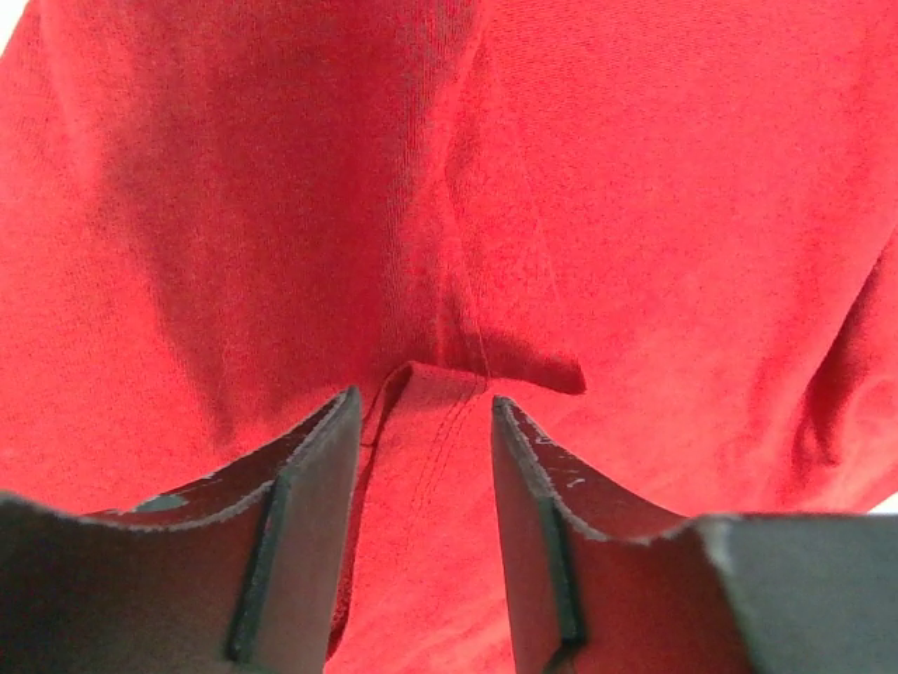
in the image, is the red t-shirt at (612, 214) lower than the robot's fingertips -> no
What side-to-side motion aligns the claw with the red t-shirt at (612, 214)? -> right: 2.4 inches
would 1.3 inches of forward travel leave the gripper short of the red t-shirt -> yes
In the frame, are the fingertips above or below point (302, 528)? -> above
